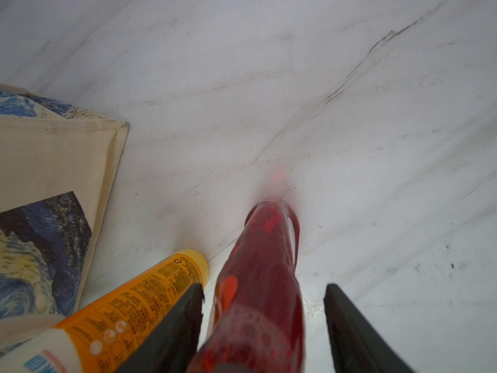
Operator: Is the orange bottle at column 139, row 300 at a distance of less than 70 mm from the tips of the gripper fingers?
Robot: no
